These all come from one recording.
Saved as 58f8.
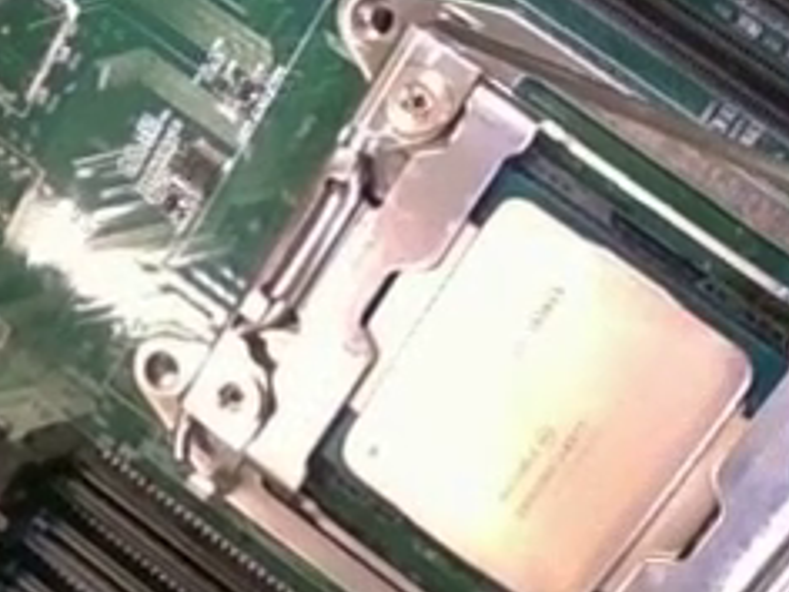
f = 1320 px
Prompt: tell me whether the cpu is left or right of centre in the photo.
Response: right

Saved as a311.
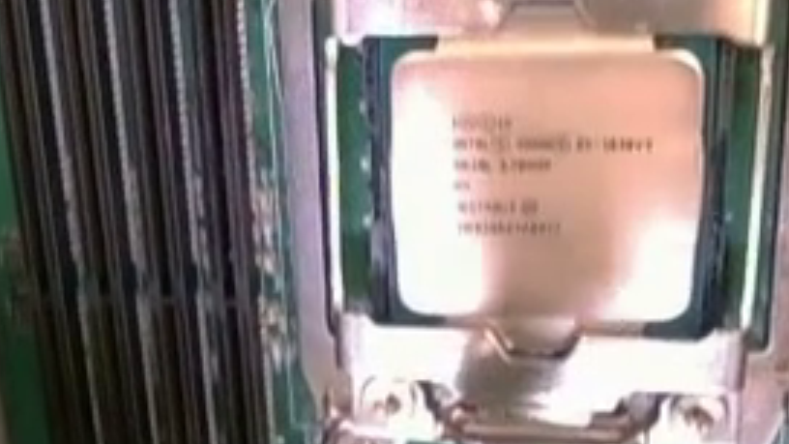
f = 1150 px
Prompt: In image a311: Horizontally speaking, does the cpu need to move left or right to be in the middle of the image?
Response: left

